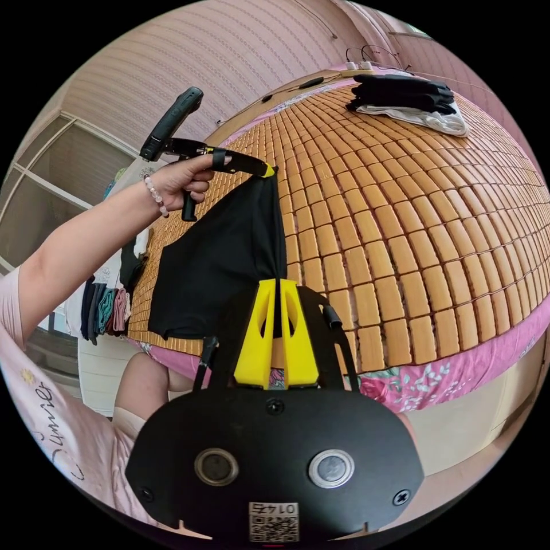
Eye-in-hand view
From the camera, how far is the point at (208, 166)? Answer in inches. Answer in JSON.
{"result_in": 7.7}
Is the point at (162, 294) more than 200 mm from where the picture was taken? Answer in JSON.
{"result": true}
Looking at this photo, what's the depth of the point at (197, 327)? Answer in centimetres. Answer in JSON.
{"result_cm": 26.9}
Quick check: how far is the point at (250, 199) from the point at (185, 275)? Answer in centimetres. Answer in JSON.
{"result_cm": 22.4}
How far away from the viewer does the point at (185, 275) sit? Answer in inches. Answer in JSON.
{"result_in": 13.3}
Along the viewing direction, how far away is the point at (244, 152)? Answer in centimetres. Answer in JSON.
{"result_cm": 43.6}
